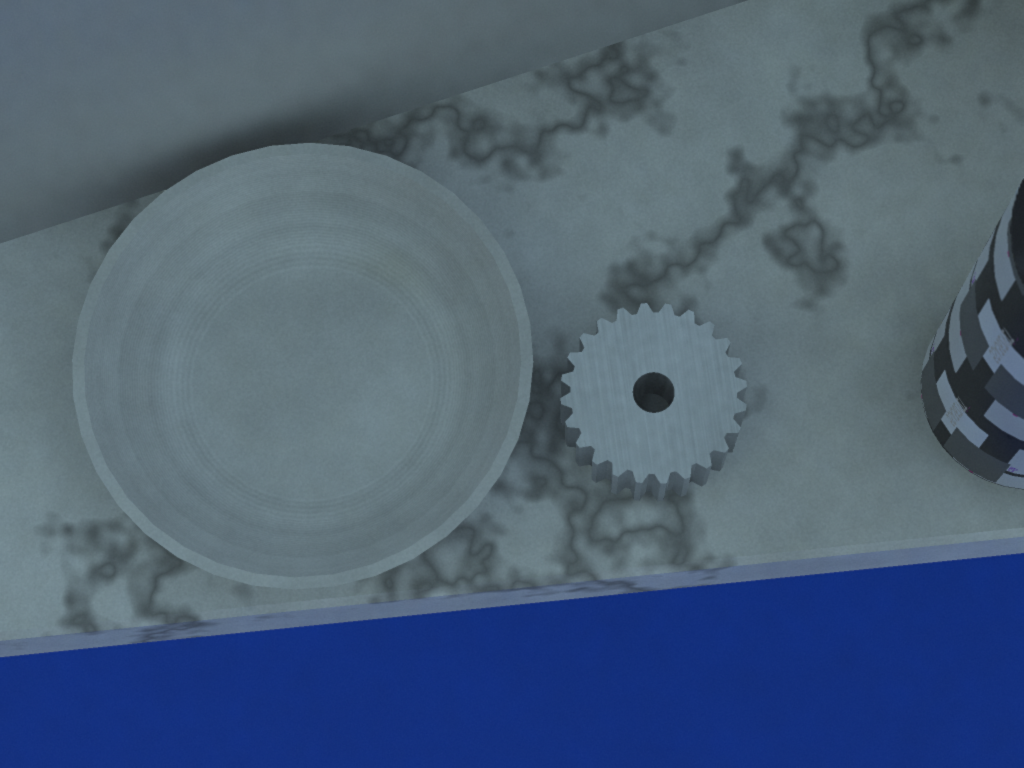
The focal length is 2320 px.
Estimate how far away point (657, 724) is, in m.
1.445
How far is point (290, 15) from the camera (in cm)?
54.3
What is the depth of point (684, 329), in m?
0.584
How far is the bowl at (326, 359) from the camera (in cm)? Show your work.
Actual size ≈ 11.5 cm
Edges: (78, 422), (526, 310)
Size in pixels = sqrt((526 - 78)^2 + (422 - 310)^2) = 462 px
Depth = focal length * actual size / size in pixels = 2320 * 11.5 / 462 = 57.7 cm
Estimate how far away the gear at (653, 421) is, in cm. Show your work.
Actual size ≈ 4.6 cm
Edges: (653, 312), (653, 494)
Size in pixels = 494 - 312 = 182 px
Depth = focal length * actual size / size in pixels = 2320 * 4.6 / 182 = 58.6 cm
